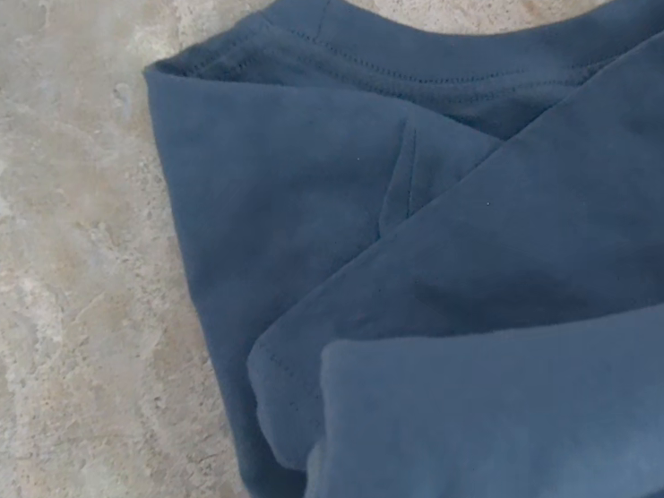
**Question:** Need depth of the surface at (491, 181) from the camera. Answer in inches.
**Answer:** I'd estimate 8.2 inches.

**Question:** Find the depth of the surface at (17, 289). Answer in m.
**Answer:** 0.208 meters or so.

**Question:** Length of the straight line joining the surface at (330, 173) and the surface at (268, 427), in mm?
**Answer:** 81 millimeters

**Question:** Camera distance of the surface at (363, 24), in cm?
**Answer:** Approximately 20.7 centimeters.

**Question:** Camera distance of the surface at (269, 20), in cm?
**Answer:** That's 20.4 centimeters.

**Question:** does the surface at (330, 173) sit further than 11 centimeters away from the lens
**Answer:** Yes

